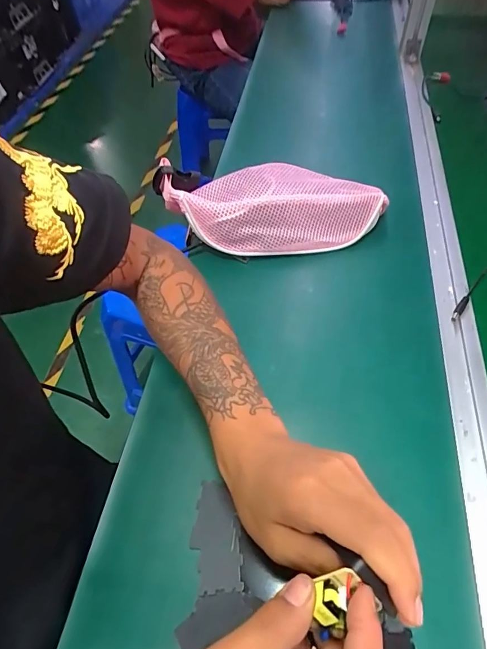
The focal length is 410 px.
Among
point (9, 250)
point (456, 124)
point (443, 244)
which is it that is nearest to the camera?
point (9, 250)

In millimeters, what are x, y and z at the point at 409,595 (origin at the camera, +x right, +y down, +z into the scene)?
(84, 138, 208)

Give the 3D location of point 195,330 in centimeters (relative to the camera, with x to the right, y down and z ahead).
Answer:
(-4.2, 0.5, 37.4)

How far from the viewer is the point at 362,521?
224 millimetres

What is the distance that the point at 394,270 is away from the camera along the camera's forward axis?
0.490m

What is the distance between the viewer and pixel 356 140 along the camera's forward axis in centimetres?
109.5

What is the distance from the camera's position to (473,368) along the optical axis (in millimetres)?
389

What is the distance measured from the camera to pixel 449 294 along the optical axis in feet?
1.559

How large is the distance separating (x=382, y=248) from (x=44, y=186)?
1.256ft

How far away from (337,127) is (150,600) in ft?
3.641

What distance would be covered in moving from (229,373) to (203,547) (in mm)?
137

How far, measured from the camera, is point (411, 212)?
1.698 feet

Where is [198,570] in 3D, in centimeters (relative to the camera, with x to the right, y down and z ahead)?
(-3.4, 18.7, 32.3)

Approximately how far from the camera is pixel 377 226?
542mm

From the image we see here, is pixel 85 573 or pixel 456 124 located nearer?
pixel 85 573

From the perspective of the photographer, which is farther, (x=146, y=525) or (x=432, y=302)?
(x=432, y=302)

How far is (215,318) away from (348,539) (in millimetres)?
222

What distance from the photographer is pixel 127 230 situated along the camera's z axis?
354 mm

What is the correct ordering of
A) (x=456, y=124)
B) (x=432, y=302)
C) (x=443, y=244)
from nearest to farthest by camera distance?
1. (x=432, y=302)
2. (x=443, y=244)
3. (x=456, y=124)

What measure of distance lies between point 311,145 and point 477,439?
1016 mm

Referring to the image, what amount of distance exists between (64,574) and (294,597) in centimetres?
28.4

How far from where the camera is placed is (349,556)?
0.731 feet

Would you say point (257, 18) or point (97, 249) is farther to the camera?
point (257, 18)
